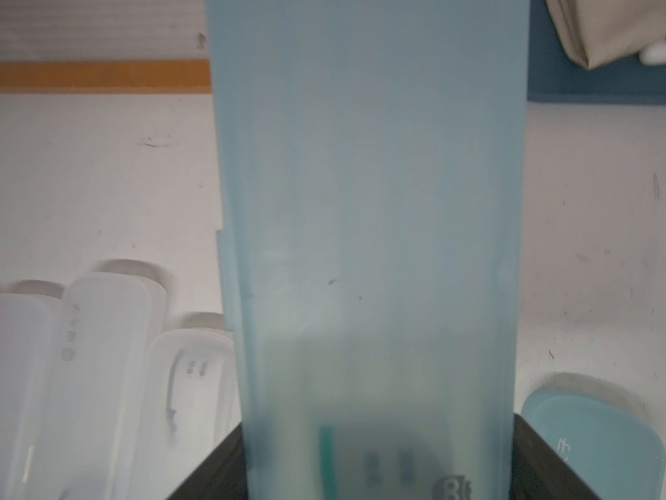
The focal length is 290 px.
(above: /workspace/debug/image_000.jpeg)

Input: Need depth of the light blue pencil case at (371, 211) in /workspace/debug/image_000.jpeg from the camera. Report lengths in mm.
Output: That's 73 mm.
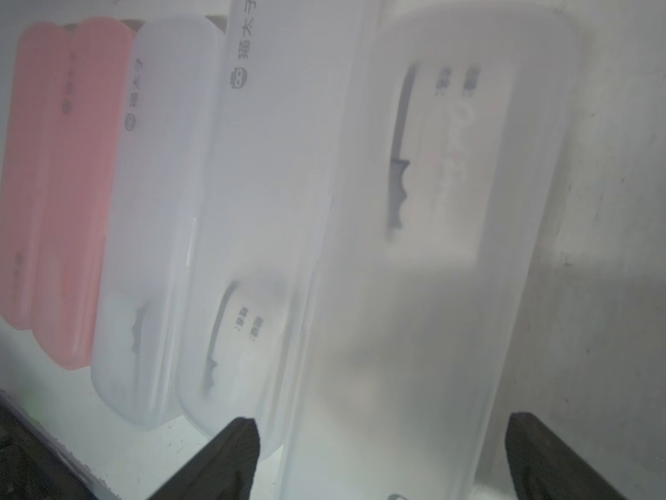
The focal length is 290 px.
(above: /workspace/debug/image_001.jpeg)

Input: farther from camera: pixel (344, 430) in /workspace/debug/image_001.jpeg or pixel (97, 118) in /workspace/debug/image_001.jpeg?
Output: I think pixel (97, 118) in /workspace/debug/image_001.jpeg.
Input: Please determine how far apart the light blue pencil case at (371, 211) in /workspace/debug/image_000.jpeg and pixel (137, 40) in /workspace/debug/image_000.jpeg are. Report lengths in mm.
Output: My estimate is 272 mm.
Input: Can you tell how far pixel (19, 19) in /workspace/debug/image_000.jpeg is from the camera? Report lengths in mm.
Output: Maybe 264 mm.
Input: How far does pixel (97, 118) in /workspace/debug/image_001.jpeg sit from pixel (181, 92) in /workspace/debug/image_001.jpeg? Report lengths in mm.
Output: approx 76 mm
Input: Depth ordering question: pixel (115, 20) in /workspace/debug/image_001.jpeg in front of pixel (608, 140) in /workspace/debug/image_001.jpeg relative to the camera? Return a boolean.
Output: False
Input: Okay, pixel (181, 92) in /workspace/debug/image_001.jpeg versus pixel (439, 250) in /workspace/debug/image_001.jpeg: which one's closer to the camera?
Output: Pixel (439, 250) in /workspace/debug/image_001.jpeg is closest.
